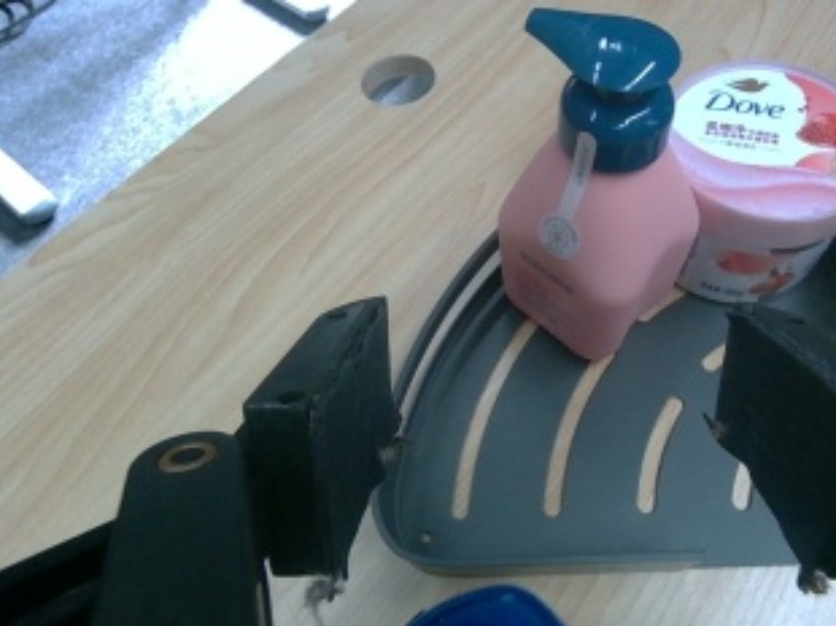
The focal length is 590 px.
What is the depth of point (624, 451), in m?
0.265
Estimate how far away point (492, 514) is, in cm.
25.5
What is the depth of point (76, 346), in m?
0.306
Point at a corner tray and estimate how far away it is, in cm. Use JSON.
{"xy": [562, 468], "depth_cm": 26.3}
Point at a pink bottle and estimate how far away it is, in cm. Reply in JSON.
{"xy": [597, 209], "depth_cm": 20.8}
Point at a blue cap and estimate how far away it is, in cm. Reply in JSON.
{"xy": [616, 52], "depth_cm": 17.3}
